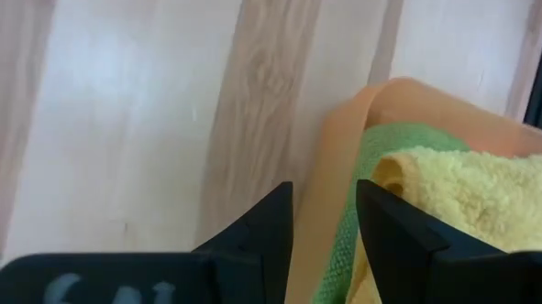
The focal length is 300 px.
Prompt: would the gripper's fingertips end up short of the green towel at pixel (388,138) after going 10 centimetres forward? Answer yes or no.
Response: no

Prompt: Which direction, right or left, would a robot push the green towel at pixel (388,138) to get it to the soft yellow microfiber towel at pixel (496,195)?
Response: right

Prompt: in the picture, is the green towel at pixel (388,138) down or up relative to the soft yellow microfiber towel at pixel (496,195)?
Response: up

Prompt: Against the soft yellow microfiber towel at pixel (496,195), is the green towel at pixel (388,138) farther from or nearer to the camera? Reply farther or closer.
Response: farther

